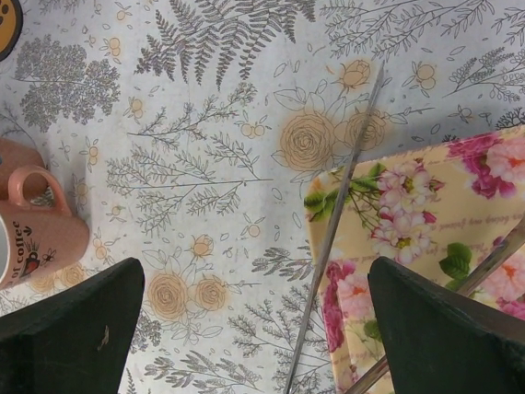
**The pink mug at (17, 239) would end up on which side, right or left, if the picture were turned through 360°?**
left

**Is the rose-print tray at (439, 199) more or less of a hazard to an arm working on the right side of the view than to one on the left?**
more

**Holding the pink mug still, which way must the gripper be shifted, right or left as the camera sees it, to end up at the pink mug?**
left

